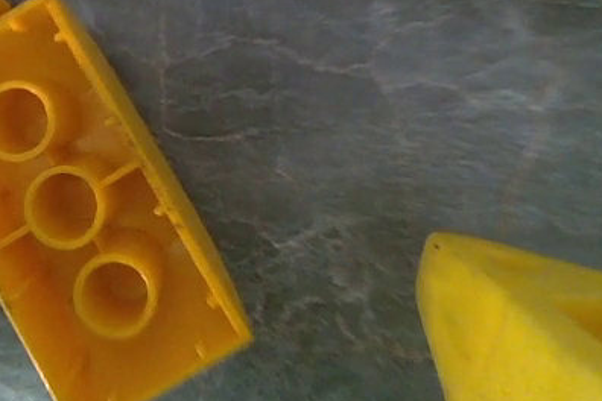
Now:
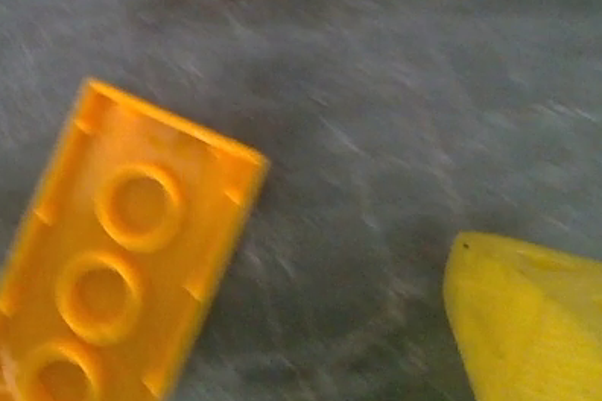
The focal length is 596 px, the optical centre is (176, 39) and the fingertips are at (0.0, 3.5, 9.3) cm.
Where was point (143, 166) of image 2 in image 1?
out of view
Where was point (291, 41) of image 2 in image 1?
out of view
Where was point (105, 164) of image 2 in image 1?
out of view
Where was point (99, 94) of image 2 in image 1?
out of view
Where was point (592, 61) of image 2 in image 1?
[315, 13]
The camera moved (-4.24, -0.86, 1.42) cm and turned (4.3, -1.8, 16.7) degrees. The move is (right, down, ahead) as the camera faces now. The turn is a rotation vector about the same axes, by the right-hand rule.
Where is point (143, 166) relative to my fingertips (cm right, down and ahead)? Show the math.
Match in image 1: out of view, so can't triangulate
Estimated depth ≈ 9.7 cm
Right of the camera = (x - centre x) * depth / focal length = (143 - 176) * 9.7 / 596 = -0.5 cm
Down from the camera = (y - centre y) * depth / focal length = (166 - 39) * 9.7 / 596 = 2.1 cm
From the fingertips = (right, down, depth) - fingertips = (-0.5, 2.1, 9.7) - (0.0, 3.5, 9.3) = (-0.5, -1.4, 0.4) cm
Between the fingers? maybe
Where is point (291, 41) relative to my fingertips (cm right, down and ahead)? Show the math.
Match in image 1: out of view, so can't triangulate
Estimated depth ≈ 10.9 cm
Right of the camera = (x - centre x) * depth / focal length = (291 - 176) * 10.9 / 596 = 2.1 cm
Down from the camera = (y - centre y) * depth / focal length = (41 - 39) * 10.9 / 596 = 0.0 cm
From the fingertips = (right, down, depth) - fingertips = (2.1, 0.0, 10.9) - (0.0, 3.5, 9.3) = (2.1, -3.5, 1.6) cm
Between the fingers? no
